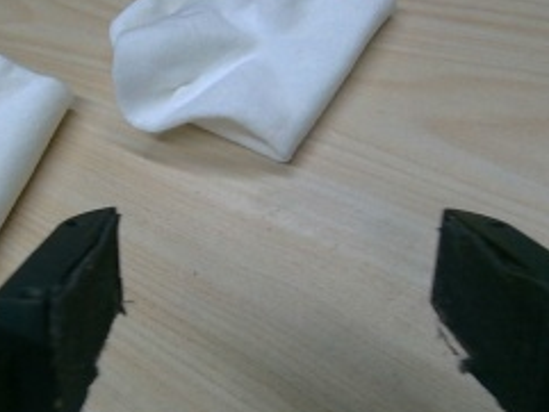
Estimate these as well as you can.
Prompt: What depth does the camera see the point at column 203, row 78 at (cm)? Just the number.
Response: 17.5

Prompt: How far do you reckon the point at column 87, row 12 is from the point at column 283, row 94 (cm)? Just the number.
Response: 13.0

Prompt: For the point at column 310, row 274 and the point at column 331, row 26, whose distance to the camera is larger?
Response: point at column 331, row 26

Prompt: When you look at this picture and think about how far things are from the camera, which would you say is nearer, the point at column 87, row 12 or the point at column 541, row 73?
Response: point at column 541, row 73

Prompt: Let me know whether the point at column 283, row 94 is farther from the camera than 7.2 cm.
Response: Yes

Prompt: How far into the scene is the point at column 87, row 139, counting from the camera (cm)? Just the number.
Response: 18.8

